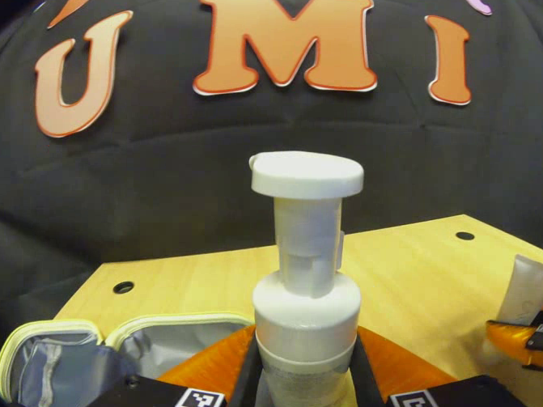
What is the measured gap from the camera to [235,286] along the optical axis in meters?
0.522

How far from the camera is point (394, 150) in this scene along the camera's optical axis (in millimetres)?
555

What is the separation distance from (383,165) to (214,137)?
39.2 centimetres

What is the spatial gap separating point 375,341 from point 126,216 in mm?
613

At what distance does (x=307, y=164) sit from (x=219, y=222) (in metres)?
0.539

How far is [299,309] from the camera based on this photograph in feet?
0.295

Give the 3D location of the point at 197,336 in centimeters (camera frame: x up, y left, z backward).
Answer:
(-20.9, 11.3, -31.4)

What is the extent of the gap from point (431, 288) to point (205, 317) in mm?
421

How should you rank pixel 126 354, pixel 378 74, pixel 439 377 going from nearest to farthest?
pixel 439 377 < pixel 126 354 < pixel 378 74

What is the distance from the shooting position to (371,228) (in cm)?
64.6

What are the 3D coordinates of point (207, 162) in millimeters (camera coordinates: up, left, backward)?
(99, 136, -531)

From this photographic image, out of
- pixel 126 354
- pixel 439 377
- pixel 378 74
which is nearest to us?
pixel 439 377

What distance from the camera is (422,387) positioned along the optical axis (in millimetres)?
59

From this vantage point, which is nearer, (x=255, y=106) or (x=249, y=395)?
(x=249, y=395)

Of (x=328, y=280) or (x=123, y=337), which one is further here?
(x=123, y=337)

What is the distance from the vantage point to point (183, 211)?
57.3 centimetres

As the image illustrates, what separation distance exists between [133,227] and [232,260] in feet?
0.888

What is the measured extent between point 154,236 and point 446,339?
660 mm

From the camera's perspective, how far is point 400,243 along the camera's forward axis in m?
0.602

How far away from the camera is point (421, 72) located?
47.7cm

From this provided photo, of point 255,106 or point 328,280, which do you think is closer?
point 328,280

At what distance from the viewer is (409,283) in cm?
44.6

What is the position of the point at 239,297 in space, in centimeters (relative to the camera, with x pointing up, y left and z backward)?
(-21.0, 6.8, -48.4)
